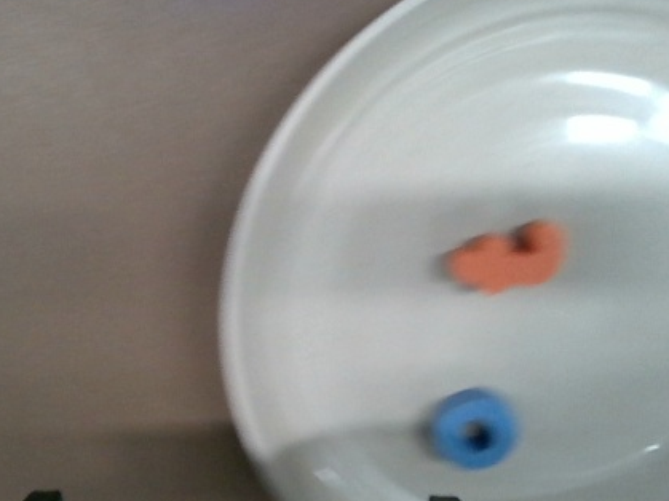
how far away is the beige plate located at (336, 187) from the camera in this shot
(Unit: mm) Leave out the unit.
173

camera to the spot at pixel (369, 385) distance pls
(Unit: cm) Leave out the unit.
19.0

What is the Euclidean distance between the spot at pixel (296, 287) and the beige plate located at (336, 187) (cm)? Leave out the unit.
3.1

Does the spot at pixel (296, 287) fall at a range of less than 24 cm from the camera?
yes

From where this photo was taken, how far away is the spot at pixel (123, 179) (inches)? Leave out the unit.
7.2

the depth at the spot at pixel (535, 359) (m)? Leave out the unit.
0.192

